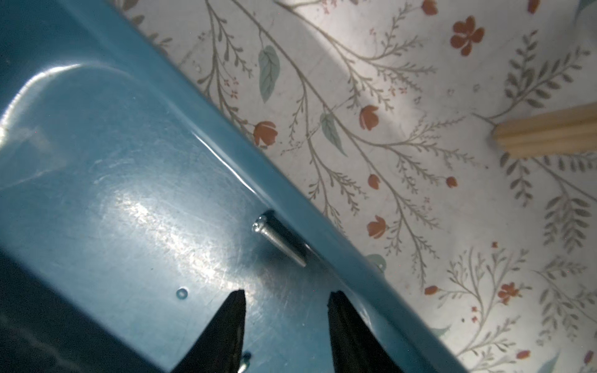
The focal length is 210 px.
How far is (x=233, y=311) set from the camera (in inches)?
2.93

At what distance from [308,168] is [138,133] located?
82 millimetres

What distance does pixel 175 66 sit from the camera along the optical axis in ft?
0.319

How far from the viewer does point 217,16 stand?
0.314ft

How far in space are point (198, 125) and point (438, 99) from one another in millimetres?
123

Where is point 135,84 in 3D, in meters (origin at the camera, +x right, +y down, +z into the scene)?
(-0.070, -0.041, 0.094)

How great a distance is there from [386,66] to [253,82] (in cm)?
6.7

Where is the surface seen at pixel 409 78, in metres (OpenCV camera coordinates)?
(0.061, -0.050, 0.107)

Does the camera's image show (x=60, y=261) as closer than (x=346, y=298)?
No

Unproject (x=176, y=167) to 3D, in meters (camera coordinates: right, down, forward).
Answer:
(-0.055, -0.007, 0.101)

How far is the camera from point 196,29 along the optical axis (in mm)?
96

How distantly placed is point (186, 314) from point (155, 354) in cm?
2.8

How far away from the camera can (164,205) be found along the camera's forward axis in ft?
0.338

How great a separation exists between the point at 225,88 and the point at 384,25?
8.3 cm

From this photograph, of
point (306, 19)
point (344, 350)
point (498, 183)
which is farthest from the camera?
point (498, 183)

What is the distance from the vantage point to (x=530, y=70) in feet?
0.365

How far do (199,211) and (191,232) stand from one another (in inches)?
0.44

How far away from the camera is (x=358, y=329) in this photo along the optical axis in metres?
0.067

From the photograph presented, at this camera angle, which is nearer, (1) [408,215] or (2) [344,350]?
(2) [344,350]

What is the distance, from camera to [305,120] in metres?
0.106

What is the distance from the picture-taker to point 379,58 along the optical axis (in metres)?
0.104

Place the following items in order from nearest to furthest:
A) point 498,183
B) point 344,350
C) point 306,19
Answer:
point 344,350 < point 306,19 < point 498,183

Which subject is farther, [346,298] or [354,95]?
[354,95]
